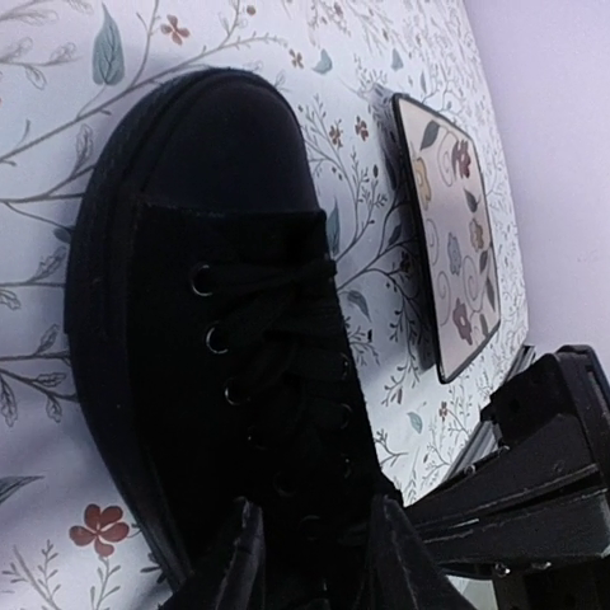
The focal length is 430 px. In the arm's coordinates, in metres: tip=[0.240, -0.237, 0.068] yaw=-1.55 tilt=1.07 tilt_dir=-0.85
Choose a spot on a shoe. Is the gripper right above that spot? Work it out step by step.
Shoe: pixel (220, 393)
Going straight down, the gripper lands at: (231, 495)
Error right in the image ≈ -0.004 m
Error up in the image ≈ 0.029 m
Image right, in the arm's axes = (cos(yaw), sin(yaw)) = (cos(-1.55), sin(-1.55)) = (0.021, -1.000)
Image up, in the arm's axes = (-sin(yaw), cos(yaw)) = (1.000, 0.021)
Move = error right × image right + error up × image up = -0.004 × (0.021, -1.000) + 0.029 × (1.000, 0.021) = (0.029, 0.005) m
New position = tip + move = (0.240, -0.237) + (0.029, 0.005) = (0.269, -0.232) m
Length of the move = √(0.029² + 0.005²) = 0.029 m
Lined up (within 0.02 m)? 0.029 ≥ 0.02, so no
